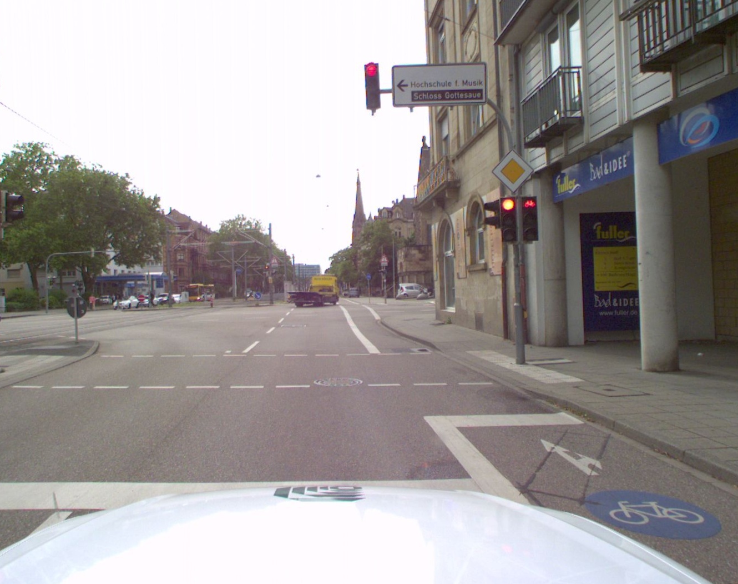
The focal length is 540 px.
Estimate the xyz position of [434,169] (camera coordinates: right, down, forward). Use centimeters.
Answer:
(218, -430, 1947)

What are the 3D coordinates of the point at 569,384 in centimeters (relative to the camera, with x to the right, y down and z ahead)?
(277, 129, 806)

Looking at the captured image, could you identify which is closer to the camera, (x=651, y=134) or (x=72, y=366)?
(x=651, y=134)

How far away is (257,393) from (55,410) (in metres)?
2.59

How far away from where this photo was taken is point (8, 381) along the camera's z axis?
26.4 ft

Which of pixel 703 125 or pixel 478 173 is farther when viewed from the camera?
pixel 478 173

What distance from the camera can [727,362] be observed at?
962 cm

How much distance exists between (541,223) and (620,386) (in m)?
5.87

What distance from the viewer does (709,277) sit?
42.8 feet

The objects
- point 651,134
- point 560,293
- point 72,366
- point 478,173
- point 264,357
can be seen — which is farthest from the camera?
point 478,173

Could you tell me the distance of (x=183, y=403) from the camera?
6.85m

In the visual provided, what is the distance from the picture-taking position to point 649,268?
8987 mm

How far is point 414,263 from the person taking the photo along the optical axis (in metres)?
72.9

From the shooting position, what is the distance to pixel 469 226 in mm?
17113

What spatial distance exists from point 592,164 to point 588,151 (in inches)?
39.0

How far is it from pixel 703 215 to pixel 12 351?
16.3 metres

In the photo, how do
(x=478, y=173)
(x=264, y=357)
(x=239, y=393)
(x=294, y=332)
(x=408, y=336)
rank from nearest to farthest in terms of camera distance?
(x=239, y=393), (x=264, y=357), (x=478, y=173), (x=408, y=336), (x=294, y=332)

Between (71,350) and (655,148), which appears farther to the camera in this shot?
(71,350)

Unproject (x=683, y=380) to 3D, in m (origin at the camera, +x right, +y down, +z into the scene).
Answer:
(4.28, 1.21, 8.04)

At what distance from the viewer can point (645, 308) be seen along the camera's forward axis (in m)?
9.06

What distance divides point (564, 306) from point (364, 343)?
5095 mm

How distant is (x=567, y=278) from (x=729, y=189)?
3746 millimetres

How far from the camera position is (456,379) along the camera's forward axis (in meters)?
8.69
